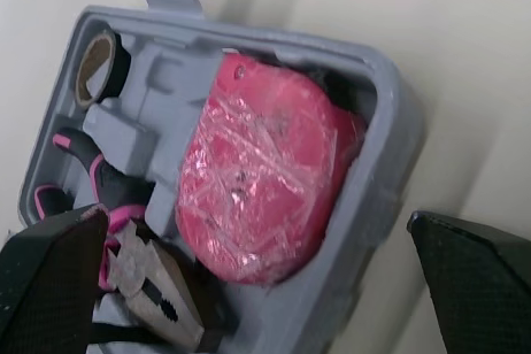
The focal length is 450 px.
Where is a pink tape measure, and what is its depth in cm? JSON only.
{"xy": [261, 177], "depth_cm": 11.6}
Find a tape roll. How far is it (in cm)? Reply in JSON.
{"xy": [95, 61], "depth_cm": 23.0}
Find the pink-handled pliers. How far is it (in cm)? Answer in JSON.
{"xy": [152, 284], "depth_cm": 14.9}
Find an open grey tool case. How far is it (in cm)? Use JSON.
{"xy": [390, 112], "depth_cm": 9.5}
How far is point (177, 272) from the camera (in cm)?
14.3
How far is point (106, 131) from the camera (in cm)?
20.1
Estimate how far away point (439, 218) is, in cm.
9.2
